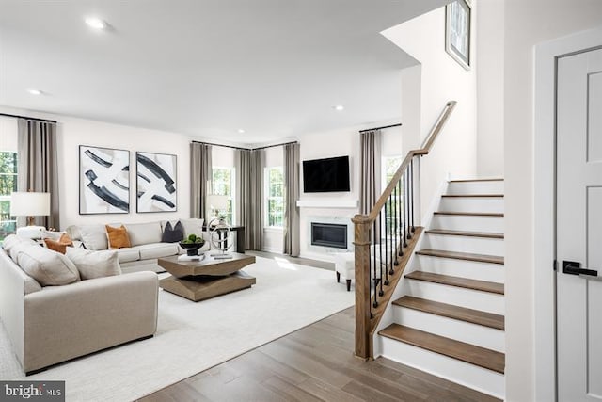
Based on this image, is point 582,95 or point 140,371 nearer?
point 582,95

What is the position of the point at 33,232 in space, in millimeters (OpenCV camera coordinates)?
(-3561, 413, 4344)

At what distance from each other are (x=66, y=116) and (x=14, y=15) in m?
3.30

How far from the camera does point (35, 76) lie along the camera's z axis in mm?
3590

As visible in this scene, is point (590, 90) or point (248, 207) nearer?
point (590, 90)

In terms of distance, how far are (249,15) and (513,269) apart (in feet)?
8.13

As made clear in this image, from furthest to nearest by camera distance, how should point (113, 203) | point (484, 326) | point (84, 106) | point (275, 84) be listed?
point (113, 203), point (84, 106), point (275, 84), point (484, 326)

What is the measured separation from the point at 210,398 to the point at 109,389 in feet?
2.34

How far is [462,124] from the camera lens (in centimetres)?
437

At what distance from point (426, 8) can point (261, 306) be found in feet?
10.9

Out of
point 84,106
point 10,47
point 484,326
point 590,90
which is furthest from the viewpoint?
point 84,106

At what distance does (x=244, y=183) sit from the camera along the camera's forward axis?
26.5 ft

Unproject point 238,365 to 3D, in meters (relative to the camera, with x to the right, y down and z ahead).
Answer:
(-0.48, 1.27, 2.52)

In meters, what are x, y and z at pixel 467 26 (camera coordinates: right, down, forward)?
(2.38, -2.49, 4.67)

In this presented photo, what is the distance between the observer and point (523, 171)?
1852 millimetres

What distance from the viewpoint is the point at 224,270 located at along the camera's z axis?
4305 millimetres

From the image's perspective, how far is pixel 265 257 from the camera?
7.13 metres

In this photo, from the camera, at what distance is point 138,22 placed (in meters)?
2.52

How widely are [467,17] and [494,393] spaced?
478cm

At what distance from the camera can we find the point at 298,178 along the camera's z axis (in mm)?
7293

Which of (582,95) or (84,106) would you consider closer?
(582,95)

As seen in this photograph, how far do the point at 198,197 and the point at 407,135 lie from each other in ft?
16.0

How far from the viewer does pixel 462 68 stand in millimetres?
4449
